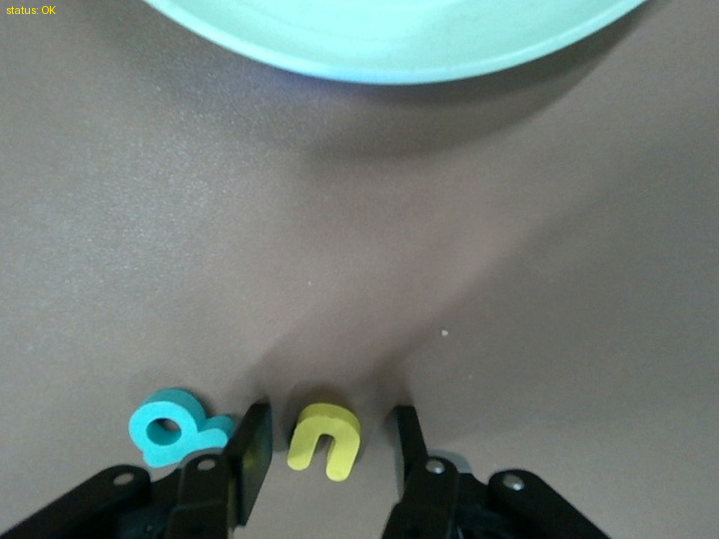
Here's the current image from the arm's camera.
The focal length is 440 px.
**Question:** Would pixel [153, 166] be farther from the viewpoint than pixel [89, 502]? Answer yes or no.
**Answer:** yes

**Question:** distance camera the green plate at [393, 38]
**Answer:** Approximately 4.5 inches.

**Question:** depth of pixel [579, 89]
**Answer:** About 5.0 inches.

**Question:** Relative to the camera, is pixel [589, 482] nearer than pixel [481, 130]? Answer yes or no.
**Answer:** no

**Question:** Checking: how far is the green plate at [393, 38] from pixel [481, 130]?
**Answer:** About 1.5 inches apart.

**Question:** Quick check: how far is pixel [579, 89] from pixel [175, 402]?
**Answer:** That's roughly 6.4 inches.

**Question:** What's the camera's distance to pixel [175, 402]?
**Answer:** That's 5.8 inches.

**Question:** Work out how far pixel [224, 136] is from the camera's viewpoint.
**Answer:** Roughly 5.2 inches.

